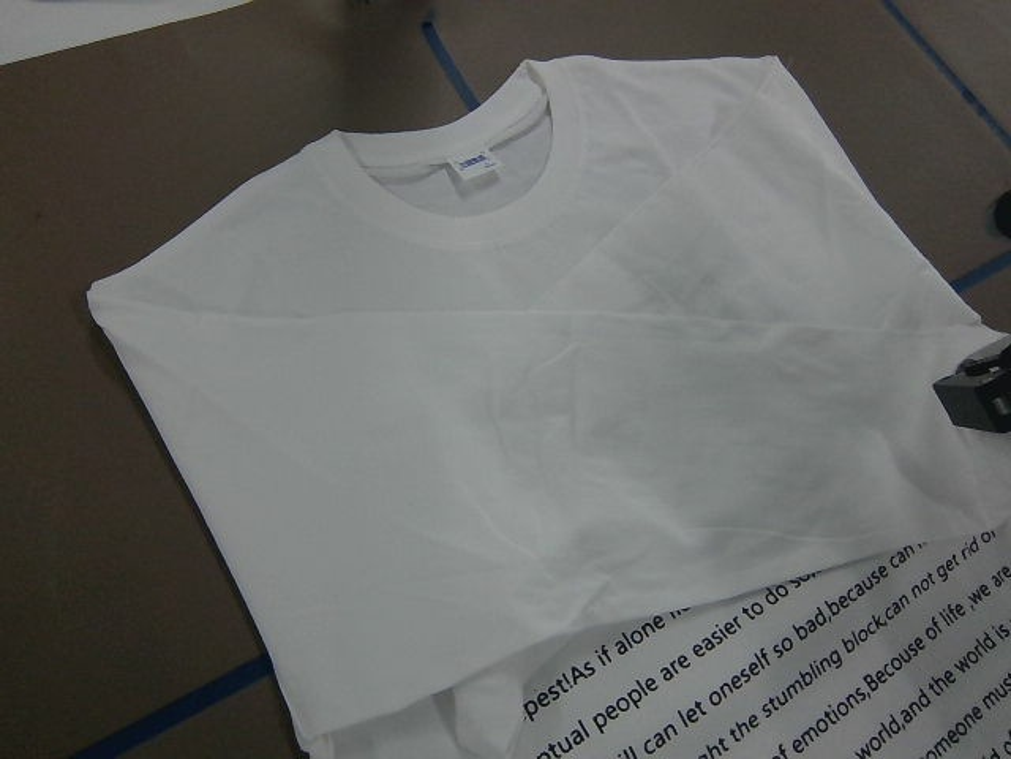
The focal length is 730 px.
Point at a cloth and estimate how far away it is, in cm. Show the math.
Location: (608, 378)
Opposite edges: (465, 118), (655, 609)
Span in the image = √((655 - 465)² + (609 - 118)²) = 526 px
Real span ≈ 33.6 cm
Depth = focal length × real span / span in the image = 730 × 33.6 / 526 = 46.6 cm
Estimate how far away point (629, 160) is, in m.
0.511
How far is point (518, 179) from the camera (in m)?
0.489
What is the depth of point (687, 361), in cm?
45.4
